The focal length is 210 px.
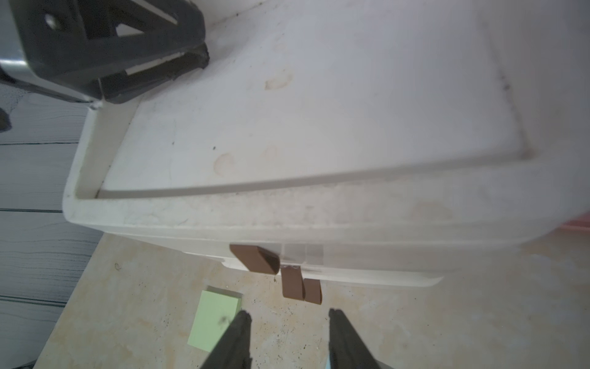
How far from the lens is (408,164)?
7.3 centimetres

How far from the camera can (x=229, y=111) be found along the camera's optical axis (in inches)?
4.81

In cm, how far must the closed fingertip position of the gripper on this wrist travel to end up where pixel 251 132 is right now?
8.6

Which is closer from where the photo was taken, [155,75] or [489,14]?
[489,14]

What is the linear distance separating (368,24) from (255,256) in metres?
0.128

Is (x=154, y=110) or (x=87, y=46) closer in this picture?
(x=87, y=46)

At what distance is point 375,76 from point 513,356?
0.983 ft

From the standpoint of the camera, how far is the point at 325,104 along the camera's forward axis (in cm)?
9.7

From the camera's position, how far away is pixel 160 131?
5.67 inches

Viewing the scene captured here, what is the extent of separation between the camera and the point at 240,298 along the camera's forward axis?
339mm

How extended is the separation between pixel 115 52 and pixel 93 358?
0.569m

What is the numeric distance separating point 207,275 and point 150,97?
0.303 m

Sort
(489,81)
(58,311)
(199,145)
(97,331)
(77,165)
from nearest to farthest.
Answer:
(489,81) → (199,145) → (77,165) → (97,331) → (58,311)

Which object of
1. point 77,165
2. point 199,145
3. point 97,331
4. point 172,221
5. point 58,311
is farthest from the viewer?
point 58,311

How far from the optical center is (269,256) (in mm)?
120

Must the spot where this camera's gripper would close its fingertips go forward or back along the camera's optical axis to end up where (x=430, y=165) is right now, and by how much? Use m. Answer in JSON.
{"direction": "back", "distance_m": 0.024}

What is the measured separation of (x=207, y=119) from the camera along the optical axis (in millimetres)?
128

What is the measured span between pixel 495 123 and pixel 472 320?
0.260 meters

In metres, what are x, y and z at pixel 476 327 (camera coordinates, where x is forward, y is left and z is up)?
(0.225, -0.203, -0.137)

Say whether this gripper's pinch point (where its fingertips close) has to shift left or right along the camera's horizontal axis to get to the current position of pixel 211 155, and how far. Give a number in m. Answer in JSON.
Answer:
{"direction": "left", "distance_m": 0.049}

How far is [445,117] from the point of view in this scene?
74 mm

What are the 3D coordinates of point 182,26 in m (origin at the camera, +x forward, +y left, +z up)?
(0.108, 0.057, 0.081)

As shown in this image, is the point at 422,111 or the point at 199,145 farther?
the point at 199,145

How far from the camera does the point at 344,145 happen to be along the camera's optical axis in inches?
3.35

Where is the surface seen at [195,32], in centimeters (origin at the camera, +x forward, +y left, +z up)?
(11.1, 5.1, 8.0)

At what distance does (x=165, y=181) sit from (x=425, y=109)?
0.442ft

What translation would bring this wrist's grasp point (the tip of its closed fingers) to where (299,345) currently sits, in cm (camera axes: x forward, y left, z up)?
(18.8, -0.6, -14.4)
